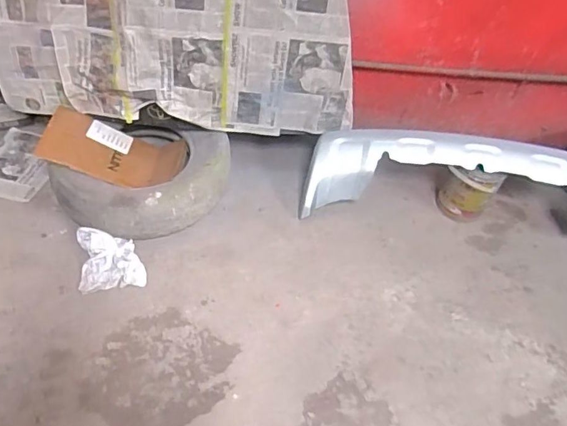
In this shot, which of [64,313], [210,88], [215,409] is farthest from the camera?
[210,88]

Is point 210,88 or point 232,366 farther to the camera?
point 210,88

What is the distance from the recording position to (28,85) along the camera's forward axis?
5.308 feet

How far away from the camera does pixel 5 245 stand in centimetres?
150.8

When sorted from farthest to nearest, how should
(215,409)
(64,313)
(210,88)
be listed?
(210,88), (64,313), (215,409)

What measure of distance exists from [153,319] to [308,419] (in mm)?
515

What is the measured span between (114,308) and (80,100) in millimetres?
717

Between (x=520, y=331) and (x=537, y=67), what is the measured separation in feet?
2.696

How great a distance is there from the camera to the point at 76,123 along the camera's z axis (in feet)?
5.411

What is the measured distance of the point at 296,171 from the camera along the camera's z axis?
180.7 cm

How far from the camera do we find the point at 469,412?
1299 mm

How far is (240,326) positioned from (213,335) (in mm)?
80

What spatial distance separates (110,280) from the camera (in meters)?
1.447

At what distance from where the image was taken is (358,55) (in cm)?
166.4

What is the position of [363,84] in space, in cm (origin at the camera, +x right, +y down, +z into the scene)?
(27.3, -44.4, 174.6)

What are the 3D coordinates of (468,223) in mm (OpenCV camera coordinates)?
(612, 37, 1690)

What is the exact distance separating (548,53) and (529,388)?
39.12 inches

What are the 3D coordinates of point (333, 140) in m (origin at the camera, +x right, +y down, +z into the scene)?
(0.163, -0.240, 1.663)

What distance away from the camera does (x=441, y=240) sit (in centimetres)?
164.4

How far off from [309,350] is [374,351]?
0.605 ft

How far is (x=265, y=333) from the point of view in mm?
1380

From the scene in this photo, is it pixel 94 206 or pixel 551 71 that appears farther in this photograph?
pixel 551 71

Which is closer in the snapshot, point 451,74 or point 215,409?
point 215,409
